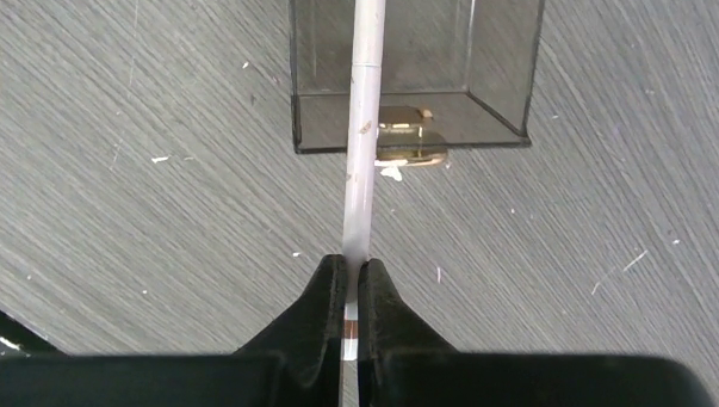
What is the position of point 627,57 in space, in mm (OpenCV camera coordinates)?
(125, -68, 238)

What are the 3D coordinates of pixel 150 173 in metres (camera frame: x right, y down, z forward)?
(-0.094, -0.013, 0.232)

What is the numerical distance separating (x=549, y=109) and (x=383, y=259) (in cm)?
11.0

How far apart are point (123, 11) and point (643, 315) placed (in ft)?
1.049

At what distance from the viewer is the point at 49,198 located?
23.1 centimetres

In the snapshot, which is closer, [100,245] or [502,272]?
[100,245]

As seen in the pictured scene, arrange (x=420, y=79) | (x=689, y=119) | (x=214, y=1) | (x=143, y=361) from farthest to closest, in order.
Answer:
(x=689, y=119), (x=420, y=79), (x=214, y=1), (x=143, y=361)

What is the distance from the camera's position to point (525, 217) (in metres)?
0.268

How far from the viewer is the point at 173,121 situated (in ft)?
0.733

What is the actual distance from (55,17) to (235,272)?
13.5 centimetres

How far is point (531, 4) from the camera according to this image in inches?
8.72

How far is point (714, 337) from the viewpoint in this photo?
0.326 m

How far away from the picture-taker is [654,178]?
268 millimetres

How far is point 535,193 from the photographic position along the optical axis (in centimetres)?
26.3

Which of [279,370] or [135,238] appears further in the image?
[135,238]

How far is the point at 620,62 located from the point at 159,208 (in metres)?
0.225

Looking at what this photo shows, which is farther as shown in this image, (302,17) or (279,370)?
(302,17)

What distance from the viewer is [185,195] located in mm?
239

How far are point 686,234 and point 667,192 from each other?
3.3 cm

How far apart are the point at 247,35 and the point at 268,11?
13 mm

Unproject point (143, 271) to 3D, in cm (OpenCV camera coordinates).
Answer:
(-10.6, 3.3, 25.3)

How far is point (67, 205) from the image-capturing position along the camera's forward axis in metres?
0.233

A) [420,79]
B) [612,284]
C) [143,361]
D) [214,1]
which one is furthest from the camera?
[612,284]
